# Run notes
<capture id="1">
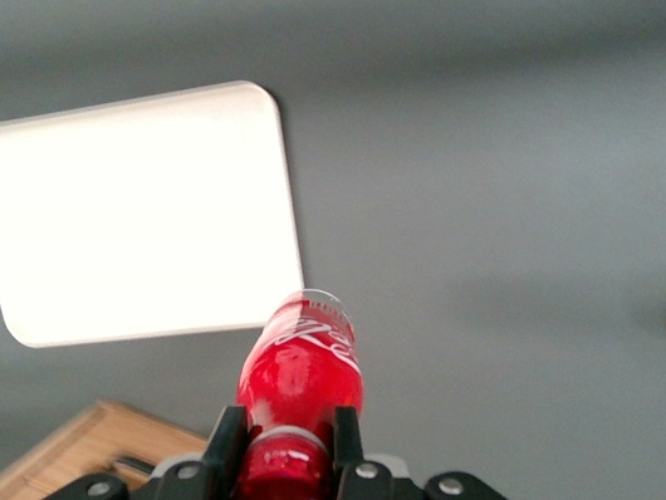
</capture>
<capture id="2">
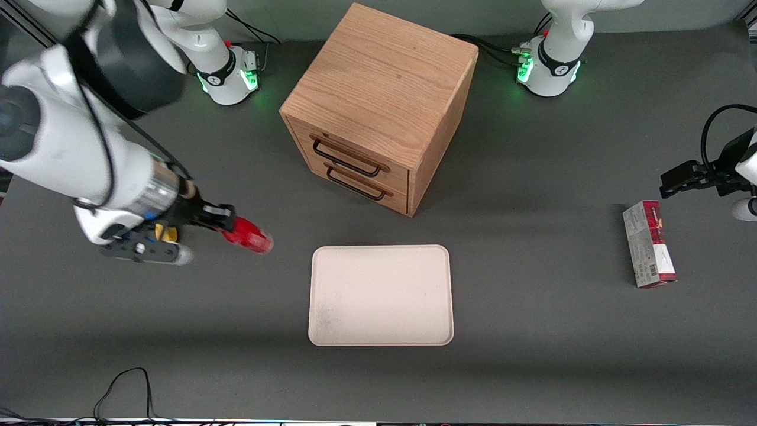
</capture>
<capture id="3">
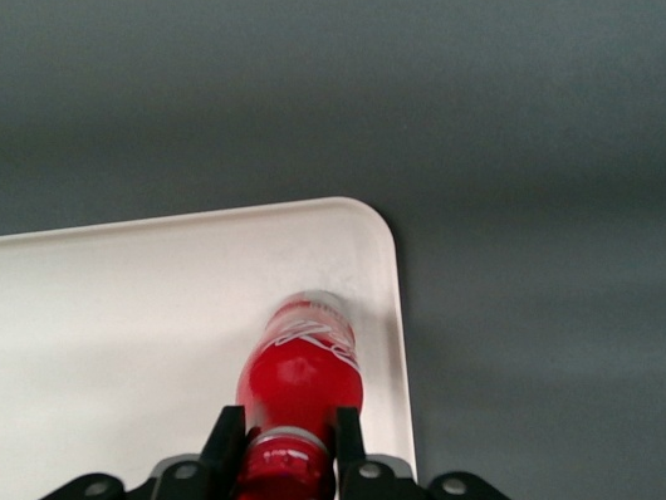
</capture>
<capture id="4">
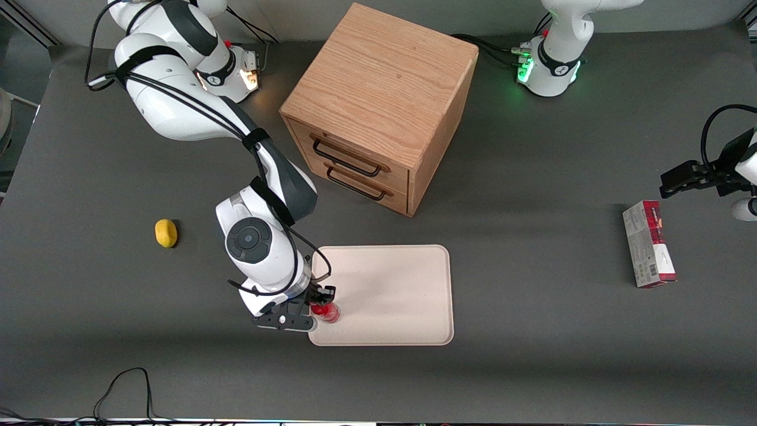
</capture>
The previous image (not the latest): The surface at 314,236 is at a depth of 31.1cm.
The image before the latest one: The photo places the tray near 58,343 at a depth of 31.5cm.
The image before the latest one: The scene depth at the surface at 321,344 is 18.0cm.
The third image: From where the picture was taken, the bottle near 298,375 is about 16.3cm away.
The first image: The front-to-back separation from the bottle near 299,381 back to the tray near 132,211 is 39.4cm.
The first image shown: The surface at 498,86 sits 51.3cm from the camera.
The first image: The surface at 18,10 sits 52.7cm from the camera.
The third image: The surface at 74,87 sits 32.0cm from the camera.
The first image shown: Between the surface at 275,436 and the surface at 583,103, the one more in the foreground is the surface at 275,436.
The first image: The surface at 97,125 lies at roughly 54.0cm from the camera.
